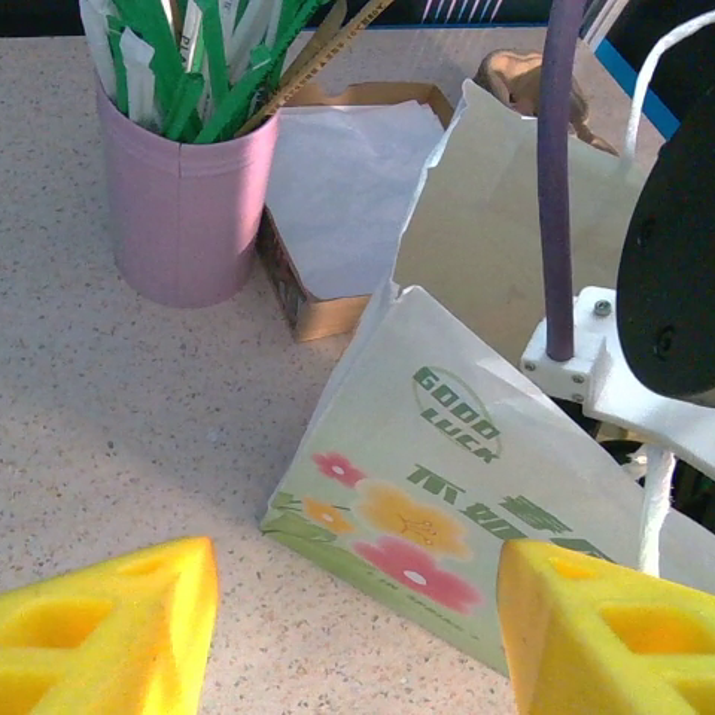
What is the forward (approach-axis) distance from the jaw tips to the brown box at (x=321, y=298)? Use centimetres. 33.7
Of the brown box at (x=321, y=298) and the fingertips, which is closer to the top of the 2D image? the brown box at (x=321, y=298)
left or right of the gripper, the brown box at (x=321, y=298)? left
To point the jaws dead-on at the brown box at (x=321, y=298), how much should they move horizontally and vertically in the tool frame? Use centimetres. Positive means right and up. [-2.8, -8.5]
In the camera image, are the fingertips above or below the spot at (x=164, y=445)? below
